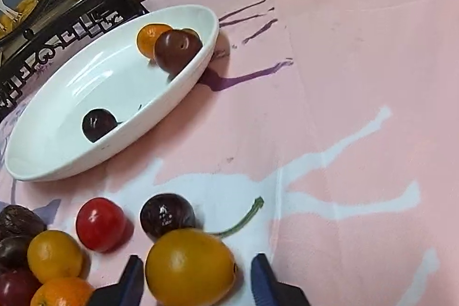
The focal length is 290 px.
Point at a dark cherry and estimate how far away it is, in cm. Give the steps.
Location: (100, 121)
Opposite edges: (83, 133), (111, 113)
Apparent size = √((111 − 83)² + (133 − 113)²) = 34 px
Actual size ≈ 2.8 cm
Depth = focal length × actual size / apparent size = 290 × 2.8 / 34 = 23.9 cm
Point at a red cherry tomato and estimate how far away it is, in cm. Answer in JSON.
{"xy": [100, 222], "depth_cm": 15.7}
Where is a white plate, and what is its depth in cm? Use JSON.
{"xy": [111, 76], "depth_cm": 31.3}
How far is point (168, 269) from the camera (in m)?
0.112
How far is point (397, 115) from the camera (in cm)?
13.1
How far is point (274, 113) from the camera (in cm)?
17.3
